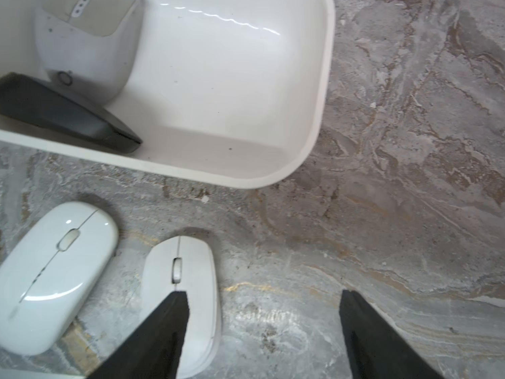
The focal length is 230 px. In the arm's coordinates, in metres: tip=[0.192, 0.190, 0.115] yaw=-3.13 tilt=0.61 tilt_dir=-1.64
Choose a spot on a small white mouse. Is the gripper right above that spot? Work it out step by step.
Small white mouse: pixel (91, 11)
Spot straight below the gripper: (261, 253)
Error right in the image ≈ -0.136 m
Error up in the image ≈ 0.181 m
Image right, in the arm's axes = (cos(yaw), sin(yaw)) = (cos(-3.13), sin(-3.13)) = (-1.000, -0.012)
Image up, in the arm's axes = (-sin(yaw), cos(yaw)) = (0.012, -1.000)
Move = error right * image right + error up * image up = -0.136 * (-1.000, -0.012) + 0.181 * (0.012, -1.000) = (0.138, -0.179) m
New position = tip + move = (0.192, 0.190) + (0.138, -0.179) = (0.330, 0.011) m
Distance to move = sqrt(0.138^2 + (-0.179)^2) = 0.226 m
Lined up (within 0.02 m)? 0.226 >= 0.02, so no
